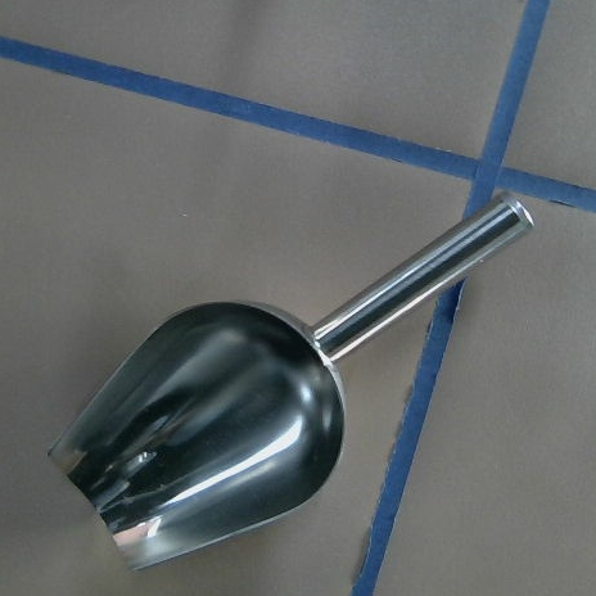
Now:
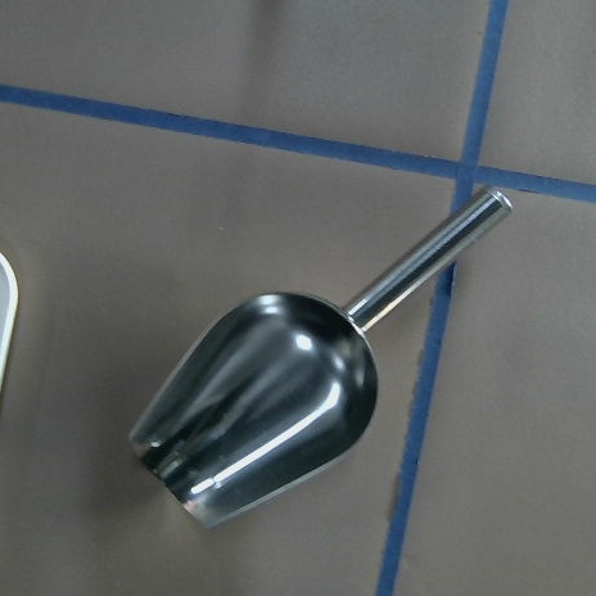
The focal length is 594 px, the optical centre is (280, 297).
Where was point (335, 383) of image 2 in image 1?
[300, 416]
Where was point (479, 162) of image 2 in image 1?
[504, 162]
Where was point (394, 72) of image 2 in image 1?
[411, 43]
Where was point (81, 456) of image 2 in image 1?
[2, 465]
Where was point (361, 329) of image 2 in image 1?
[330, 358]
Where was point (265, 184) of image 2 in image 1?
[242, 167]
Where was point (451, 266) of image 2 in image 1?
[455, 287]
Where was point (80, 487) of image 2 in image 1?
out of view
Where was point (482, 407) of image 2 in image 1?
[477, 461]
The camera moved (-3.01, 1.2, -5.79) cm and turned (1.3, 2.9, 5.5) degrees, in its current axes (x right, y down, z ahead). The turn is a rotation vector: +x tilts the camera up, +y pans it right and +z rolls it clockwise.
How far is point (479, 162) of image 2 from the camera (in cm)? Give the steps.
Same point in image 1: (504, 162)
Lens distortion: small
With the camera's turn undone = (504, 162) rotated by (-1.3, -2.9, -5.5) degrees = (456, 159)
Shift in x = 456 - 479 = -23 px
Pixels from centre = 456 - 280 = 176 px
Depth = (focal length * move right - pixels from centre * move ahead) / shift = (594 * (-3.01) - 176 * (-5.79)) / (-23) = (-1787.94 - (-1019.04)) / (-23) = -768.9 / (-23) = 33.4 cm
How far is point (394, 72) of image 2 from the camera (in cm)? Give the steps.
Same point in image 1: (411, 43)
Lens distortion: small
With the camera's turn undone = (411, 43) rotated by (-1.3, -2.9, -5.5) degrees = (355, 51)
Shift in x = 355 - 394 = -39 px
Pixels from centre = 355 - 280 = 75 px
Depth = (focal length * move right - pixels from centre * move ahead) / shift = (594 * (-3.01) - 75 * (-5.79)) / (-39) = (-1787.94 - (-434.25)) / (-39) = -1353.69 / (-39) = 34.7 cm
